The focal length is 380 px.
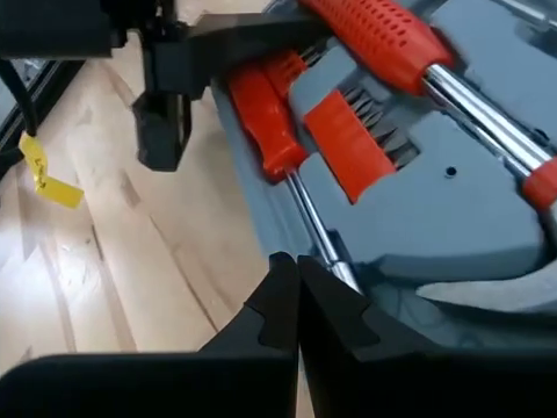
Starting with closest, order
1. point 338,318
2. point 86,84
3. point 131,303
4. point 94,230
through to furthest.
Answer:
1. point 338,318
2. point 131,303
3. point 94,230
4. point 86,84

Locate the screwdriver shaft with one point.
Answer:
(335,269)

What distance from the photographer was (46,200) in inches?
14.01

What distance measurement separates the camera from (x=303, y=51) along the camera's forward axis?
197 mm

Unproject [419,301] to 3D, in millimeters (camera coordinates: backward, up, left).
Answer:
(-121, -29, -44)

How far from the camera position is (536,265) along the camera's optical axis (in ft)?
0.342

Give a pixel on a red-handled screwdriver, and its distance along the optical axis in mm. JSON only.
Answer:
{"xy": [272, 110], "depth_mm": 181}

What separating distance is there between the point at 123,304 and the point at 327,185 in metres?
0.146

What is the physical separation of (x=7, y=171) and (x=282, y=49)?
0.450 meters

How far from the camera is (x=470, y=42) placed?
0.140 m

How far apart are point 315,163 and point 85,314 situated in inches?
7.24

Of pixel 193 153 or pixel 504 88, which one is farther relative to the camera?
pixel 193 153

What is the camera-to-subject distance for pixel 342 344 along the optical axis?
0.063 m

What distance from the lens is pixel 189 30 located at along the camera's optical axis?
0.595 feet

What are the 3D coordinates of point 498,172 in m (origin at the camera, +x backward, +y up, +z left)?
(-0.116, 0.011, -0.066)

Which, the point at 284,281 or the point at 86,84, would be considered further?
the point at 86,84

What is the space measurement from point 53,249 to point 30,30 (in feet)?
0.685

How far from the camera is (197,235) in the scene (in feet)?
0.673

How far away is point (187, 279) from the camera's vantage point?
19.6 cm
